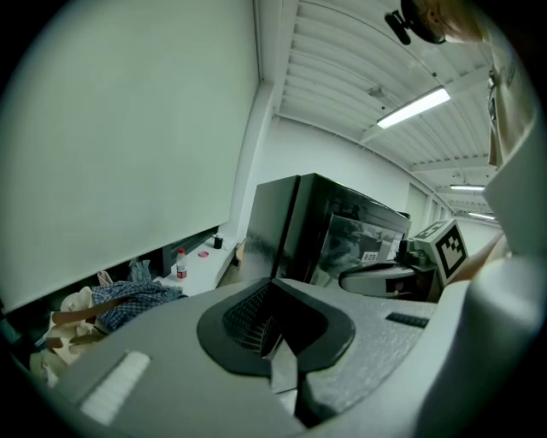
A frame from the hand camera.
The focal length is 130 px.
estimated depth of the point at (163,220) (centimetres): 55.9
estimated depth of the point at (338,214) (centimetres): 16.4
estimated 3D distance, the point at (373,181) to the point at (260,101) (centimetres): 294.1
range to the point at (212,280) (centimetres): 87.8
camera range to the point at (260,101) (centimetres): 133.7
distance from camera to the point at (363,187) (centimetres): 258.2
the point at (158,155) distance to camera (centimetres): 42.8
